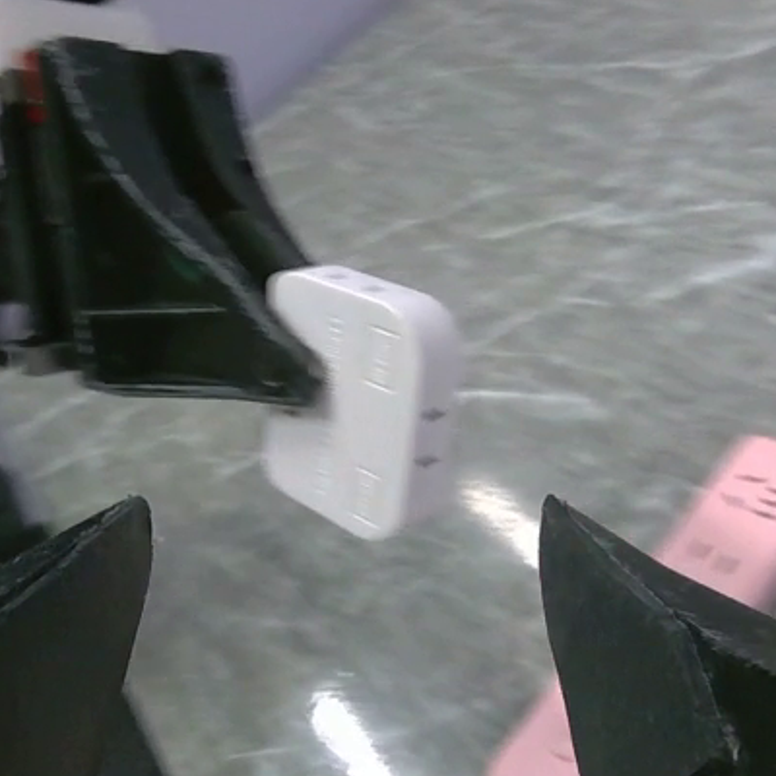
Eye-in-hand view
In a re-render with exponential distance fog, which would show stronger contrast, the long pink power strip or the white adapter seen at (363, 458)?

the white adapter

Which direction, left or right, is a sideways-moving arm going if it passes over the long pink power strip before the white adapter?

left

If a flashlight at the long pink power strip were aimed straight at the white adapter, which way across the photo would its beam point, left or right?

left

